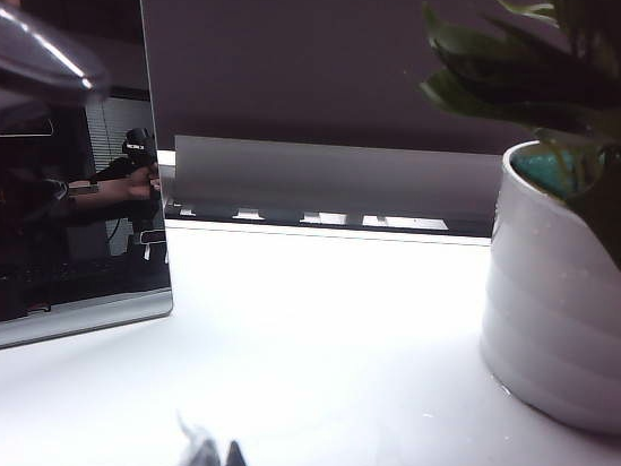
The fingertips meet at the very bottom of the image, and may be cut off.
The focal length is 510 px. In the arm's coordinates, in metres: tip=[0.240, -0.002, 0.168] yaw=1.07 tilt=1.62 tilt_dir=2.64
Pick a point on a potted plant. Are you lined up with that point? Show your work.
Potted plant: pixel (551, 321)
Where the gripper would land if lowered vertically: below the image
Offset right in the image ~ 0.161 m
Offset up in the image ~ 0.166 m
Image right, in the arm's axes = (cos(yaw), sin(yaw)) = (cos(1.07), sin(1.07)) = (0.480, 0.877)
Image up, in the arm's axes = (-sin(yaw), cos(yaw)) = (-0.877, 0.480)
Move = offset right * image right + offset up * image up = 0.161 * (0.480, 0.877) + 0.166 * (-0.877, 0.480) = (-0.068, 0.221) m
Target = tip + move = (0.240, -0.002) + (-0.068, 0.221) = (0.172, 0.219) m
Distance to move = sqrt((-0.068)**2 + 0.221**2) = 0.231 m
Lined up (within 0.02 m)? 0.231 >= 0.02, so no
